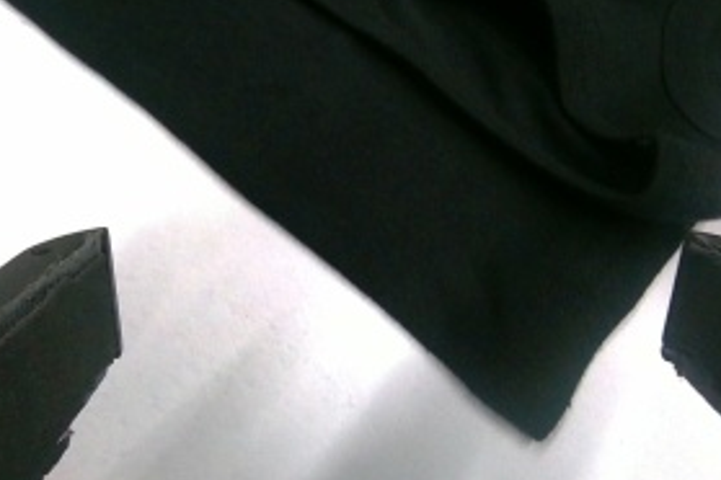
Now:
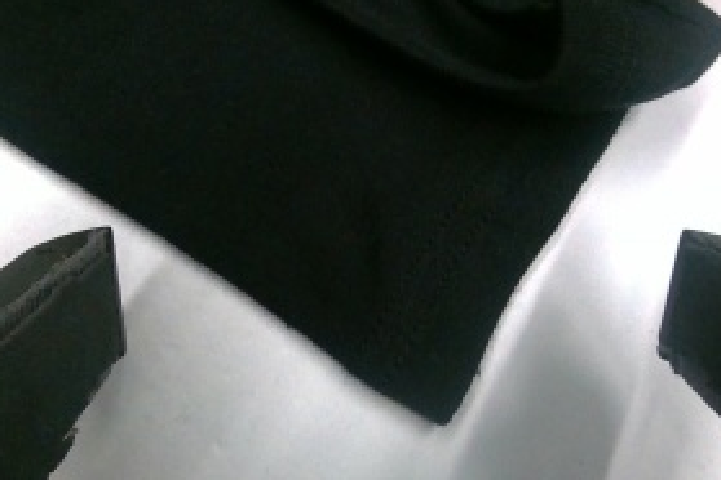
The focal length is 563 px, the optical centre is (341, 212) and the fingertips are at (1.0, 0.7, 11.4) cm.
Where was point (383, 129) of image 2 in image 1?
[505, 213]
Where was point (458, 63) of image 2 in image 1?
[568, 171]
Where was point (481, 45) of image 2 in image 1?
[586, 159]
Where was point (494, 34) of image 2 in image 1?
[597, 153]
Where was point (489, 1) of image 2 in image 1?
[594, 126]
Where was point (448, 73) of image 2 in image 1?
[560, 178]
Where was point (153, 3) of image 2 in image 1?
[337, 95]
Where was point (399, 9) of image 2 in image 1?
[521, 121]
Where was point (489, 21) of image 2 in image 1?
[593, 142]
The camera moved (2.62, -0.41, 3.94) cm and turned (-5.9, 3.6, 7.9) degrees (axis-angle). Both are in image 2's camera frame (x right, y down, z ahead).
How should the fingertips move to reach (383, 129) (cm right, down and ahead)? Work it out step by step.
Same point in image 1: (505, 213)
Lens distortion: small
Corrected for the turn = (505, 213) rotated by (5.9, -3.6, -7.9) degrees = (463, 135)
Parallax in x = 463 − 383 = 80 px
Pixels from centre = 463 − 341 = 122 px
Depth = (focal length × move right − pixels from centre × move ahead) ÷ parallax = (563 × 2.62 − 122 × 3.94) ÷ 80 = (1475.06 − 480.68) ÷ 80 = 994.38 ÷ 80 = 12.4 cm
Right of the camera = (x − centre x) × depth ÷ focal length = (383 − 341) × 12.4 ÷ 563 = 0.9 cm
Down from the camera = (y − centre y) × depth ÷ focal length = (129 − 212) × 12.4 ÷ 563 = -1.8 cm
From the fingertips = (right, down, depth) − fingertips = (0.9, -1.8, 12.4) − (1.0, 0.7, 11.4) = (-0.1, -2.5, 1.0) cm
Between the fingers? no
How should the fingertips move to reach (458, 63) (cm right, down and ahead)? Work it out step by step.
Same point in image 1: (568, 171)
Lens distortion: small
Corrected for the turn = (568, 171) rotated by (5.9, -3.6, -7.9) degrees = (519, 85)
Parallax in x = 519 − 458 = 61 px
Pixels from centre = 519 − 341 = 178 px
Depth = (focal length × move right − pixels from centre × move ahead) ÷ parallax = (563 × 2.62 − 178 × 3.94) ÷ 61 = (1475.06 − 701.32) ÷ 61 = 773.74 ÷ 61 = 12.7 cm
Right of the camera = (x − centre x) × depth ÷ focal length = (458 − 341) × 12.7 ÷ 563 = 2.6 cm
Down from the camera = (y − centre y) × depth ÷ focal length = (63 − 212) × 12.7 ÷ 563 = -3.4 cm
From the fingertips = (right, down, depth) − fingertips = (2.6, -3.4, 12.7) − (1.0, 0.7, 11.4) = (1.6, -4.1, 1.3) cm
Between the fingers? no
